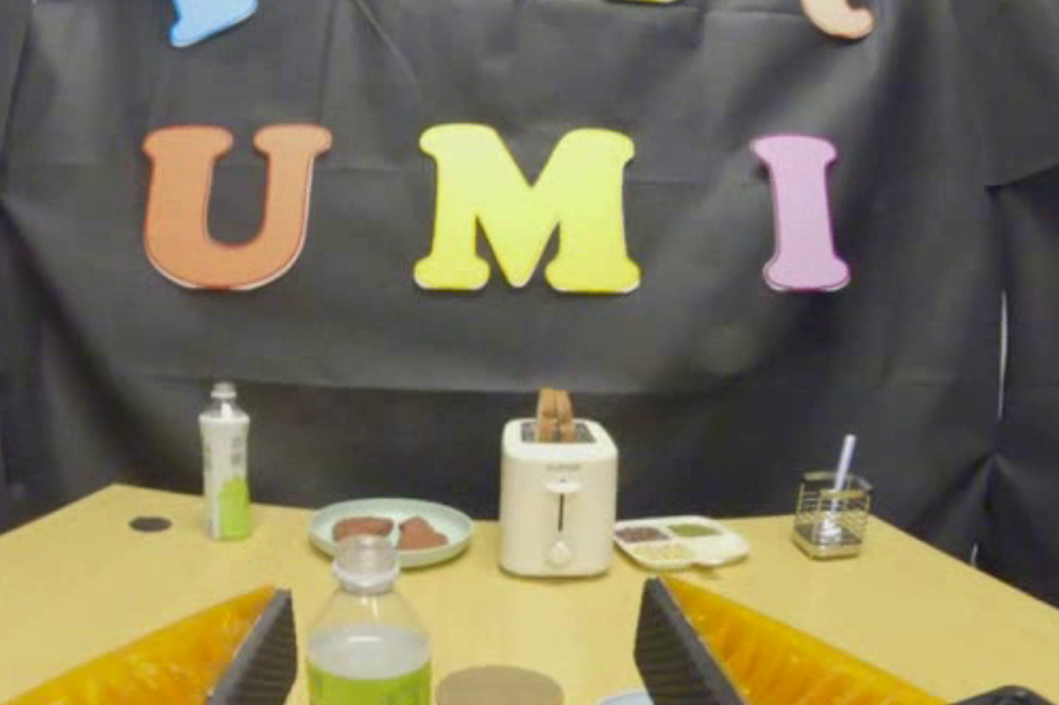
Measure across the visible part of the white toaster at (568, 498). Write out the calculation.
Actual size ≈ 12.1 cm
Edges: (501, 498), (614, 498)
Size in the image = 614 − 501 = 113 px
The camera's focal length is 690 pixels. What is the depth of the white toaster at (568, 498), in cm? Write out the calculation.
Depth = focal length × actual size ÷ size in the image = 690 × 12.1 ÷ 113 = 73.9 cm
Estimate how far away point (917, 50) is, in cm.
104.1
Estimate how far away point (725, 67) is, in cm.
106.5
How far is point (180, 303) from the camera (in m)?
1.03
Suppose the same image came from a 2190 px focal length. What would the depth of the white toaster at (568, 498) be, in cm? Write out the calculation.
Depth = focal length × actual size ÷ size in the image = 2190 × 12.1 ÷ 113 = 234.5 cm
